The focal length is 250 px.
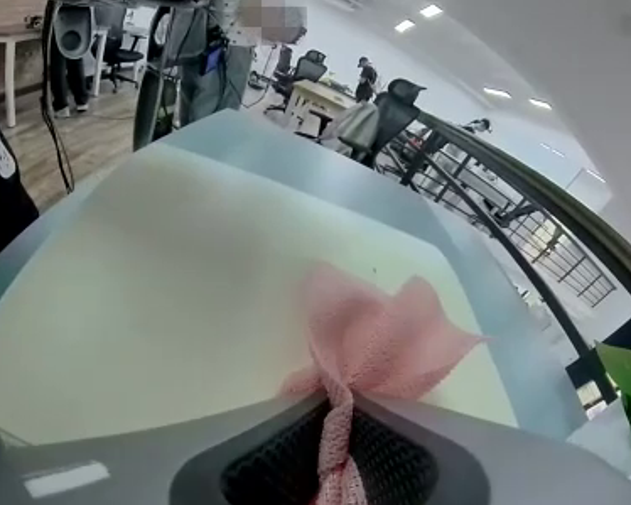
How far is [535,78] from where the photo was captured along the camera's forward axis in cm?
216.1

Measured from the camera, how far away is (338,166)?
1.933 ft

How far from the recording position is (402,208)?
560mm

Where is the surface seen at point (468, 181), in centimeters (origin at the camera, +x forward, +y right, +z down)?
(327.7, 220.9, -105.9)

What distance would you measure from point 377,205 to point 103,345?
48.4 centimetres

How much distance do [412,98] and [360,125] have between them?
408mm

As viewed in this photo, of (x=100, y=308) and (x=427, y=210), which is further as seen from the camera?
(x=427, y=210)

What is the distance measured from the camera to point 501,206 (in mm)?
3640

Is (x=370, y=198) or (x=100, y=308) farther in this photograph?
(x=370, y=198)

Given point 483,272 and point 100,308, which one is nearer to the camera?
point 100,308

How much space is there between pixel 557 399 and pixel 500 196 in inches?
172.49

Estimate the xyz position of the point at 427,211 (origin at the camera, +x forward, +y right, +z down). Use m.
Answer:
(0.636, 0.298, -0.110)

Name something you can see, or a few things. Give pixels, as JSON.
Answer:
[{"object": "pink cloth", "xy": [378, 331]}, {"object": "pale flat board", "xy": [184, 281]}]

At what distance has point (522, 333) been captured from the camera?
1.175 ft

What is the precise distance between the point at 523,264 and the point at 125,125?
110.45 inches

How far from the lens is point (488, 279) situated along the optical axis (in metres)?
0.476

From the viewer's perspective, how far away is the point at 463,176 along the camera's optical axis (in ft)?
10.533

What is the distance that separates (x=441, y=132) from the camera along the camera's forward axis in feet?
4.245
